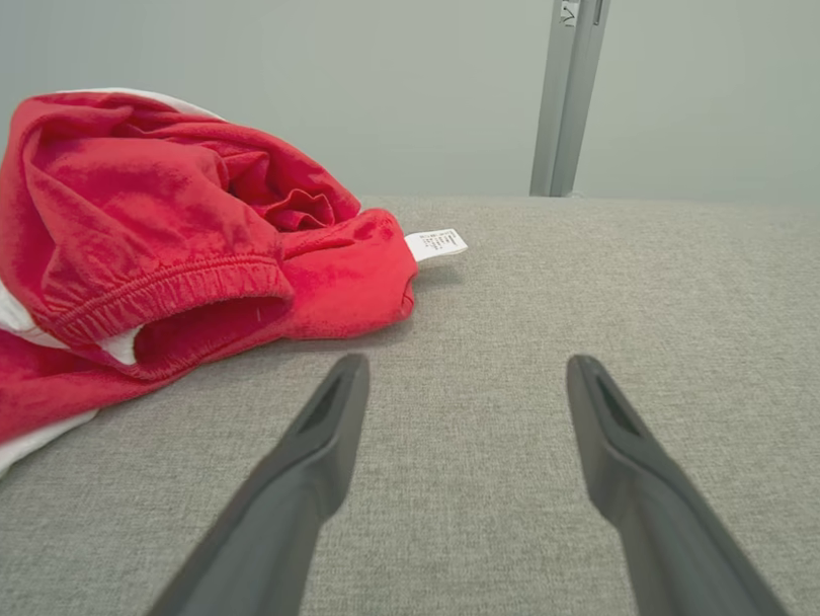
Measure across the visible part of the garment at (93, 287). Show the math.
Real span ≈ 12.0 cm
Edges: (14, 110), (142, 395)
Apparent span = √((142 - 14)² + (395 - 110)²) = 312 px
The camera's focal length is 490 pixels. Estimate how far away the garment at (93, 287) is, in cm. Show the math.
Distance from the camera = focal length · real span / apparent span = 490 · 12.0 / 312 = 18.8 cm
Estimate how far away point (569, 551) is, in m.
0.17
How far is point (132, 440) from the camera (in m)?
0.20
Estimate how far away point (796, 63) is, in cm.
65.3
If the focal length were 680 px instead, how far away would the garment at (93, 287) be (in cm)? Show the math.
Distance from the camera = focal length · real span / apparent span = 680 · 12.0 / 312 = 26.2 cm
